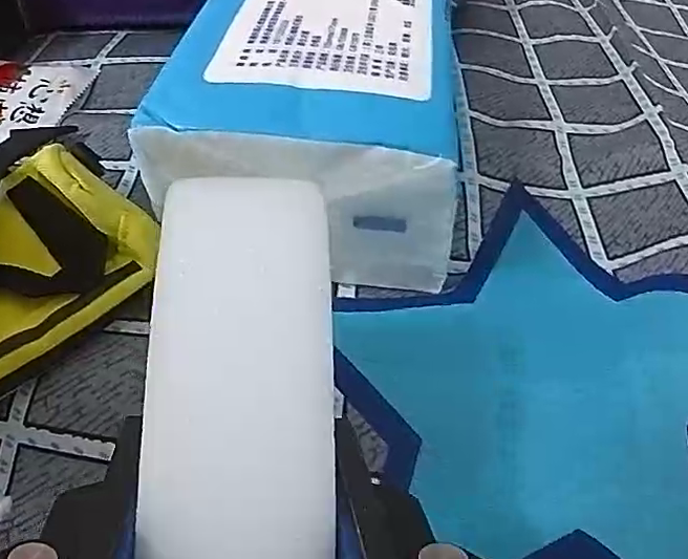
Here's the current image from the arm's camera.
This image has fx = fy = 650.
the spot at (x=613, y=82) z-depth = 27.6 cm
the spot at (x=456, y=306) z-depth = 19.2 cm
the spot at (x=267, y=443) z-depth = 9.8 cm
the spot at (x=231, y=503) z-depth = 9.3 cm
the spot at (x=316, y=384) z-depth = 10.4 cm
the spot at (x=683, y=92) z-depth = 28.2 cm
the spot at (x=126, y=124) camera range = 25.3 cm
